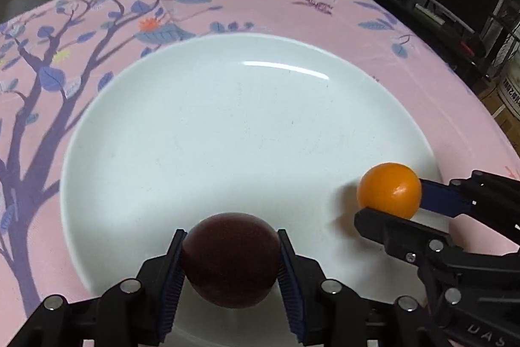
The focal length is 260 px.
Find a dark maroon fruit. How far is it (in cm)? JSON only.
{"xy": [229, 260], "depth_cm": 9.2}
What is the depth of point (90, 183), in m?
0.139
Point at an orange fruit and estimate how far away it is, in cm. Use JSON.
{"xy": [390, 187], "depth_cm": 11.7}
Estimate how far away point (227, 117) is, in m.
0.196
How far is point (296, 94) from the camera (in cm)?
21.0
